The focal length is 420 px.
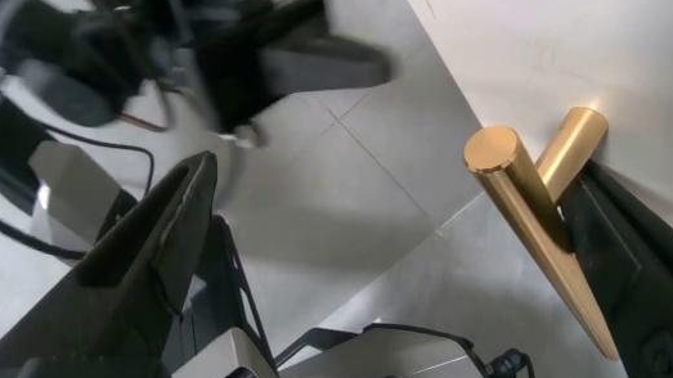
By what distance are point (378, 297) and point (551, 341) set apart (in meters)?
0.380

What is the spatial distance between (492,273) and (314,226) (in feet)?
1.168

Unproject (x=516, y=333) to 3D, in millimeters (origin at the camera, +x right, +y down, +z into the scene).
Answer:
(310, 249, 729)

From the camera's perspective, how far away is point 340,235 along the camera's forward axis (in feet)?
2.861

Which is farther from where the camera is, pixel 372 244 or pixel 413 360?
pixel 372 244

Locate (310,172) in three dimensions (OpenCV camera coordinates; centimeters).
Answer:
(-4.7, -3.1, 78.5)

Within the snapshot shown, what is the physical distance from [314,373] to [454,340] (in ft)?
0.813

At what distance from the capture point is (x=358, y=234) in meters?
0.878

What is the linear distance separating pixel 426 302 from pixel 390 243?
0.141 meters

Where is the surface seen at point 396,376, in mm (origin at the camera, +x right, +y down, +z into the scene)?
(96, 295, 676)

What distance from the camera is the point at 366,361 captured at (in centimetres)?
70.9

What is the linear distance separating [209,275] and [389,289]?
0.464m

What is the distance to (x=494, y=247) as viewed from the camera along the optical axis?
0.831m

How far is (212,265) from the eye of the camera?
0.635 m

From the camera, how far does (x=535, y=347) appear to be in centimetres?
69.9

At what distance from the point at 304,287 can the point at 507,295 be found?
0.439 metres

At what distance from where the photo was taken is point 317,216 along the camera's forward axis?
2.778 ft

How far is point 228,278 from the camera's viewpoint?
0.601 m

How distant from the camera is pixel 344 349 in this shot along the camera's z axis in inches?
29.40
